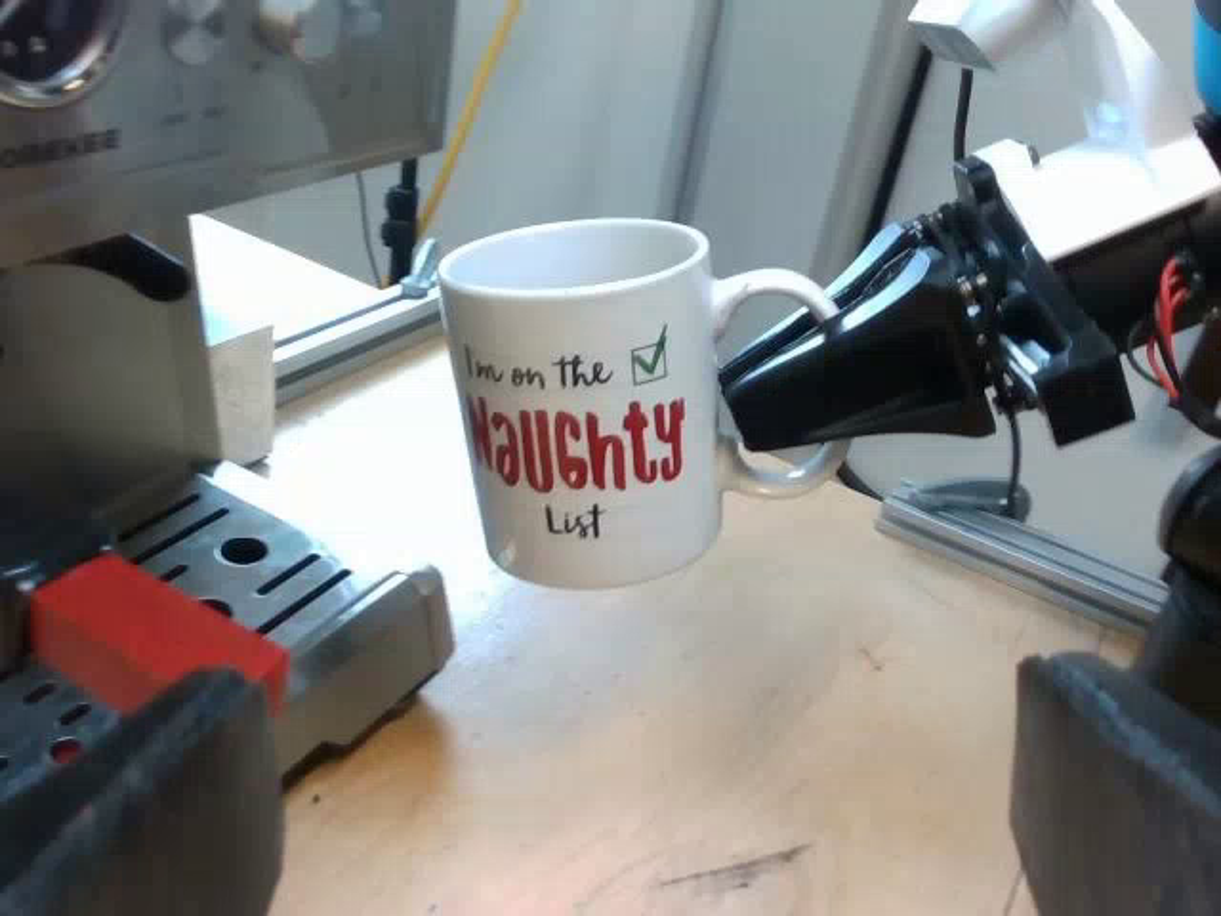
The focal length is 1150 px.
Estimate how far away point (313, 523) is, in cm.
48.7
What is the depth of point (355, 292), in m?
0.827
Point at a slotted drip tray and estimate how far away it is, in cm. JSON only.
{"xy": [287, 573], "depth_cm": 45.5}
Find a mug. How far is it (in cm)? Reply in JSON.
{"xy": [582, 411], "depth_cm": 32.3}
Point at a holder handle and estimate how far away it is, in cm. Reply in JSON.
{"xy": [157, 640], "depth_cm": 21.2}
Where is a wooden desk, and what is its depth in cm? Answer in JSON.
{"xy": [764, 764], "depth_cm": 49.1}
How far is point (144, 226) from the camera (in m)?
0.289
